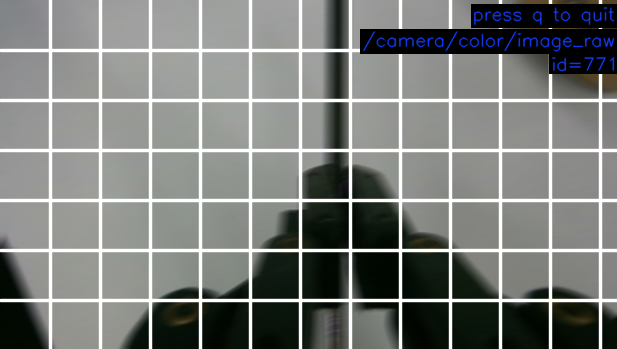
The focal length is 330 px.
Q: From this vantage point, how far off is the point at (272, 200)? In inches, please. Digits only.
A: 6.8
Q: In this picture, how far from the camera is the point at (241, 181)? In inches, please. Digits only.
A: 6.9
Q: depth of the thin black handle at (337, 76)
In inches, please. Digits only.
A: 3.5
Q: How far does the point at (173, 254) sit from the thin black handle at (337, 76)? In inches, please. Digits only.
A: 5.2
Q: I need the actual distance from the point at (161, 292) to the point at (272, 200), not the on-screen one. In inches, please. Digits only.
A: 2.9
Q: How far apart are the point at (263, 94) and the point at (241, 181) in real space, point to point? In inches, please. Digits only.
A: 2.0
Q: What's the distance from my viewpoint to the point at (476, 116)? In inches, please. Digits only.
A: 6.8
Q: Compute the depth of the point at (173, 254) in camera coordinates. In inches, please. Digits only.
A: 6.7
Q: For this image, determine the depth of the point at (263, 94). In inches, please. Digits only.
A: 7.2
